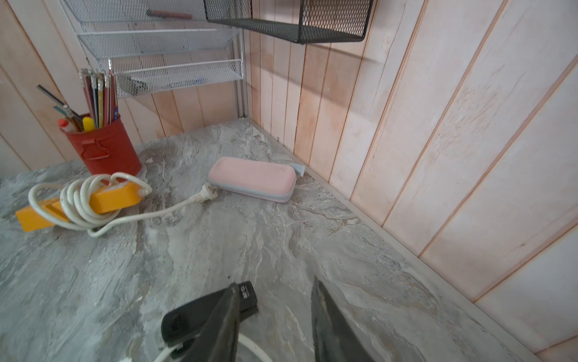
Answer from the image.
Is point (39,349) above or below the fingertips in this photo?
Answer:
below
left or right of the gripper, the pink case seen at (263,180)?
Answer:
left
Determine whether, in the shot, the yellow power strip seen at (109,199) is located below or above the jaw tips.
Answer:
above
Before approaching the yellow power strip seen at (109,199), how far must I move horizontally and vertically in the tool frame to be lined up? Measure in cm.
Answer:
left: 27.2cm / down: 8.5cm
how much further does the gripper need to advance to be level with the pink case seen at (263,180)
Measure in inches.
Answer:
11.2in
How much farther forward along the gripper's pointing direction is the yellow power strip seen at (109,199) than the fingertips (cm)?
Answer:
21.1cm
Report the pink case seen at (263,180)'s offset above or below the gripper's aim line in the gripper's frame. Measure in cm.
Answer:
down: 8.9cm
